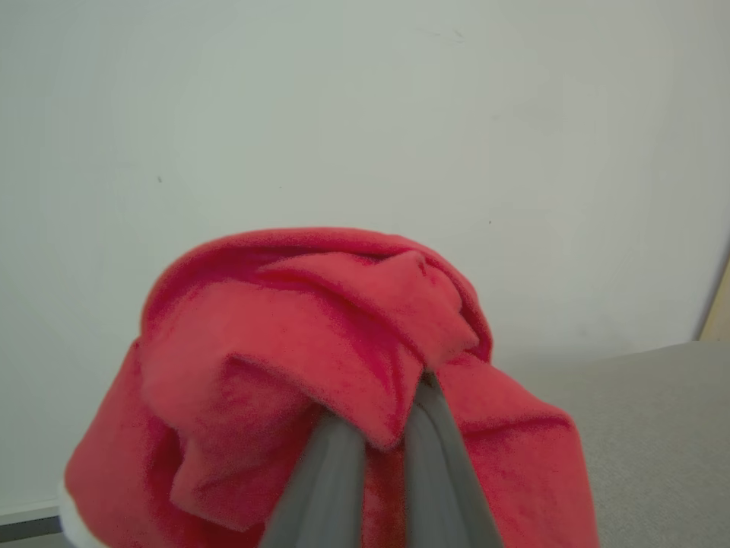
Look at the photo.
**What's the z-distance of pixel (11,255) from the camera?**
about 19.4 inches

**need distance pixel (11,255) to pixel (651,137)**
about 41.9 inches

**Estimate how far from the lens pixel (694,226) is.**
about 32.1 inches

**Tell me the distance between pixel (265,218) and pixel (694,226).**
about 37.3 inches

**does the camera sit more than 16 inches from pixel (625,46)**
yep

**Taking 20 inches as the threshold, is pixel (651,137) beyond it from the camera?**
yep

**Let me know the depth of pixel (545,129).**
about 25.5 inches

